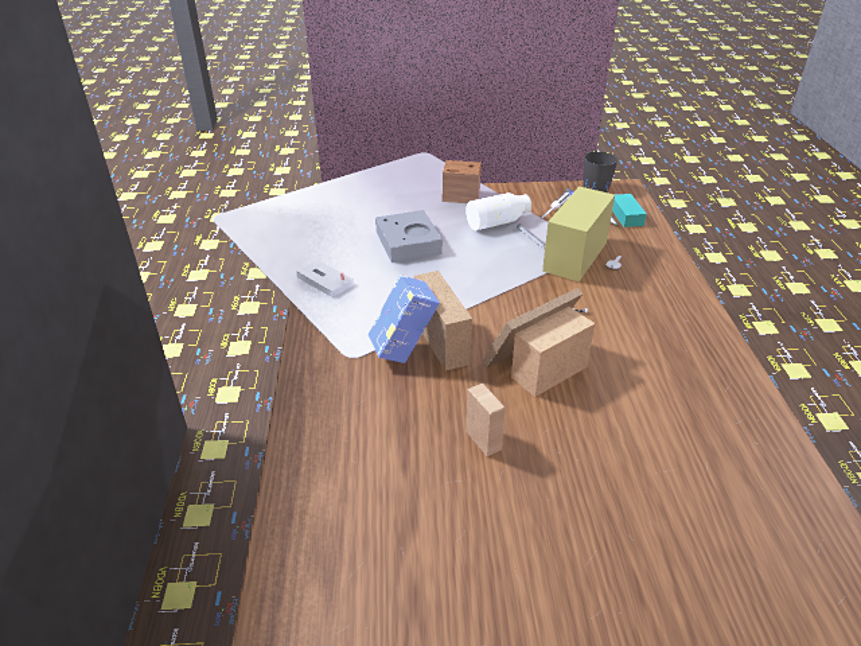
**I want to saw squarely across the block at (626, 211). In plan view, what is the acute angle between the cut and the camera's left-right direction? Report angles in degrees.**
8

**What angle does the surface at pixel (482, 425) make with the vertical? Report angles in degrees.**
0

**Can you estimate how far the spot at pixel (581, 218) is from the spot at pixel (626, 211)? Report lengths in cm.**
17.9

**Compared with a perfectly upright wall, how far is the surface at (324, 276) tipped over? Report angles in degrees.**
86

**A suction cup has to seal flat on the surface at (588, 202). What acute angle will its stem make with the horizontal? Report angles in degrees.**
90

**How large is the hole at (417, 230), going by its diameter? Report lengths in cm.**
4.0

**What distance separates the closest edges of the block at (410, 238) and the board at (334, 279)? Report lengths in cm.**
7.7

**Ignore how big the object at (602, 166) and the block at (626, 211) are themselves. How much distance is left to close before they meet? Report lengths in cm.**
4.0

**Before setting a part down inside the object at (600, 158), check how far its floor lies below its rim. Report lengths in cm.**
5.1

